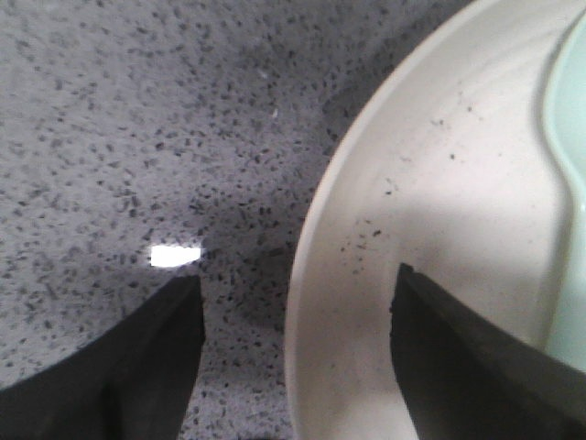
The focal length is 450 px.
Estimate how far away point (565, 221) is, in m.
0.134
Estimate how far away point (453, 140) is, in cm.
13.1
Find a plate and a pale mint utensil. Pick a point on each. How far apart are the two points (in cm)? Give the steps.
Plate: pixel (442, 182), depth ≈ 13.3 cm
Pale mint utensil: pixel (564, 104), depth ≈ 12.5 cm
Offset across the image ≈ 3.8 cm
Depth offset = 13.3 − 12.5 = 0.8 cm
Total distance = √(offset across the image² + depth offset²) = √(3.8² + 0.8²) = 3.9 cm
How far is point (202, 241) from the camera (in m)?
0.137
